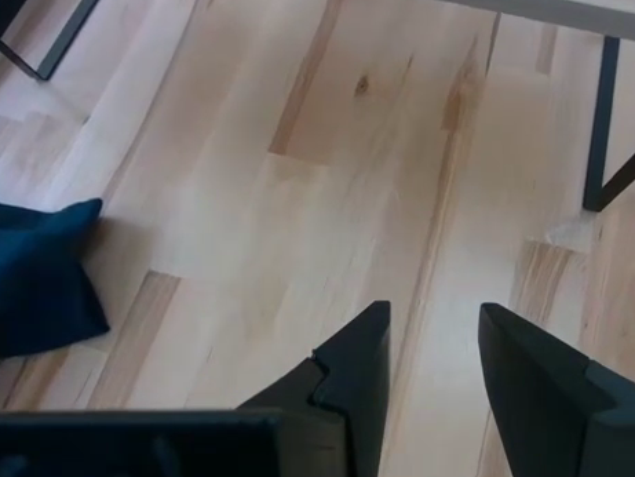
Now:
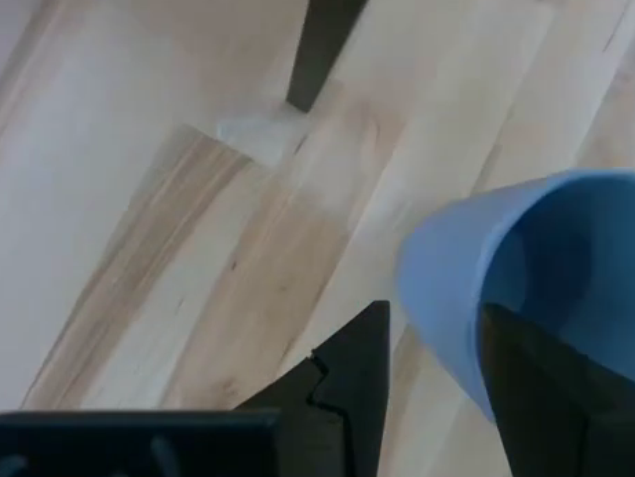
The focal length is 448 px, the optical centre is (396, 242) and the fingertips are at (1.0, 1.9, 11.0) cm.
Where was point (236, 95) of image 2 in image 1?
[550, 214]
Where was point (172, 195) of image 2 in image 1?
[534, 284]
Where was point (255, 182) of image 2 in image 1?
[580, 265]
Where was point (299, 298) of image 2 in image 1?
out of view
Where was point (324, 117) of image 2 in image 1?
[610, 212]
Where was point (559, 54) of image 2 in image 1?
out of view
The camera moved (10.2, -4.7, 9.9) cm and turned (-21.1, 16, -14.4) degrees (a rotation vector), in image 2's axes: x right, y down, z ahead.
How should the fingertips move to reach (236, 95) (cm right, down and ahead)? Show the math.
Match in image 1: (550, 214)
Lens distortion: small
Without the rotation = (550, 214) rotated by (21.1, -16, 14.4) degrees = (449, 70)
Disparity in x = 449 - 236 = 213 px
Pixels from centre = 449 - 396 = 53 px
Depth = (focal length * move right - pixels from centre * move ahead) / disparity = (448 * 10.2 - 53 * 9.9) / 213 = (4569.6 - 524.7) / 213 = 4044.9 / 213 = 19.0 cm
Right of the camera = (x - centre x) * depth / focal length = (236 - 396) * 19.0 / 448 = -6.8 cm
Down from the camera = (y - centre y) * depth / focal length = (95 - 242) * 19.0 / 448 = -6.2 cm
Offset = (right, down, depth) - fingertips = (-6.8, -6.2, 19.0) - (1.0, 1.9, 11.0) = (-7.8, -8.1, 8.0) cm
Would the fingertips close on that exact spot? no
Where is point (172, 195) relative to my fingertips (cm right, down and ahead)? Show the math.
Match in image 1: (534, 284)
Lens distortion: small
Without the rotation = (534, 284) rotated by (21.1, -16, 14.4) degrees = (413, 136)
Disparity in x = 413 - 172 = 241 px
Pixels from centre = 413 - 396 = 17 px
Depth = (focal length * move right - pixels from centre * move ahead) / disparity = (448 * 10.2 - 17 * 9.9) / 241 = (4569.6 - 168.3) / 241 = 4401.3 / 241 = 18.3 cm
Right of the camera = (x - centre x) * depth / focal length = (172 - 396) * 18.3 / 448 = -9.2 cm
Down from the camera = (y - centre y) * depth / focal length = (195 - 242) * 18.3 / 448 = -1.9 cm
Offset = (right, down, depth) - fingertips = (-9.2, -1.9, 18.3) - (1.0, 1.9, 11.0) = (-10.2, -3.8, 7.3) cm
Would the fingertips close on that exact spot? no
